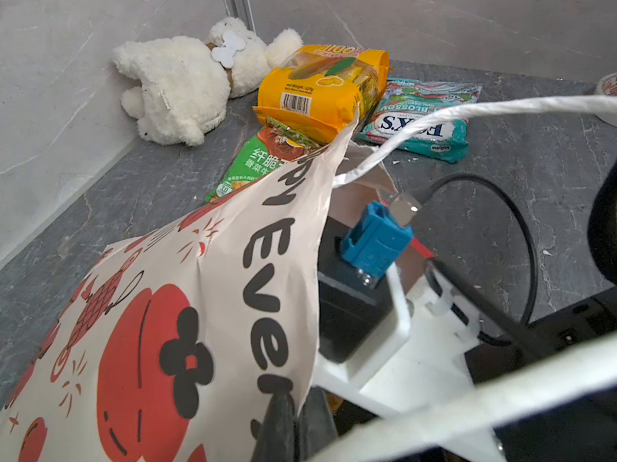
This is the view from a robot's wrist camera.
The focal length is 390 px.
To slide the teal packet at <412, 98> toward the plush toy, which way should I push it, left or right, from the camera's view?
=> Left
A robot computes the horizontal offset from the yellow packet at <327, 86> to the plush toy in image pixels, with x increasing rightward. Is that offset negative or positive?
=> Negative
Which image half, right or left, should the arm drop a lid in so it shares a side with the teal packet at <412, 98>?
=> Right
